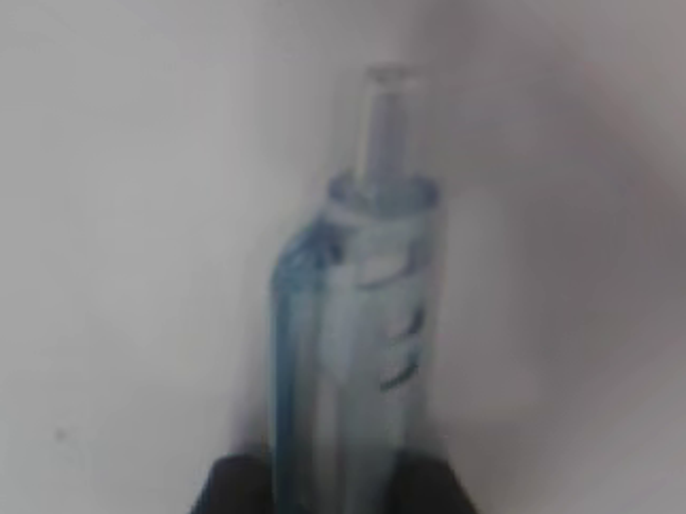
distance from camera to the spot at (362, 145) = 0.102 m
line length the spot at (362, 145) to the spot at (466, 24) = 0.015 m
the spot at (313, 357) range from camera = 0.106 m
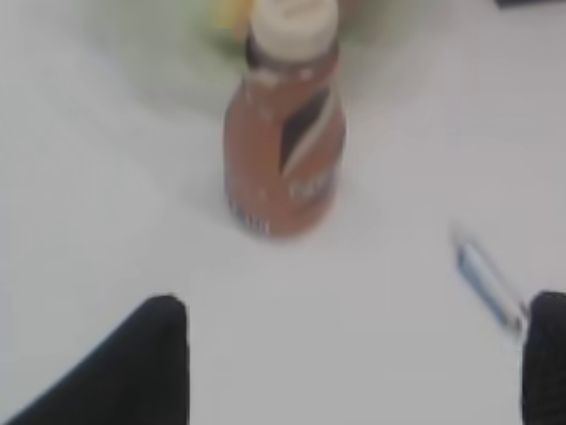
distance from camera to the spot at (492, 78) = 0.484 m
line length the spot at (150, 365) to the spot at (467, 81) = 0.412 m
the spot at (563, 118) range from camera = 0.472 m
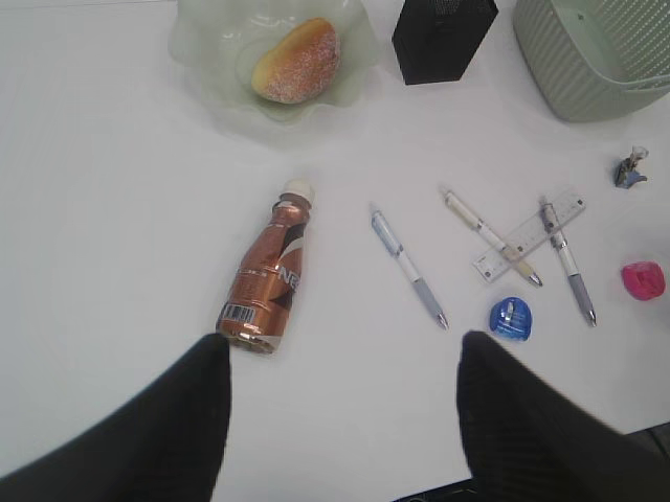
distance from camera to the spot at (621, 303) = 0.550 m
line length the spot at (280, 299) to the spot at (47, 156) = 0.283 m
the spot at (47, 156) range from camera = 0.516 m
